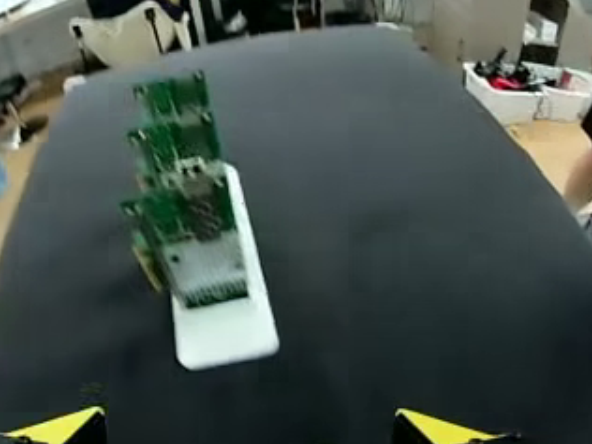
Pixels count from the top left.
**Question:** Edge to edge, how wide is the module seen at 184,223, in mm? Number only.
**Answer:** 61

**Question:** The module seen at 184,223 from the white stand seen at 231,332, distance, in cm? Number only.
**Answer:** 12.0

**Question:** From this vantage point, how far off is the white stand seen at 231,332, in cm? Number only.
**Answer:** 31.9

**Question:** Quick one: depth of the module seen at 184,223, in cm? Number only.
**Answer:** 23.1

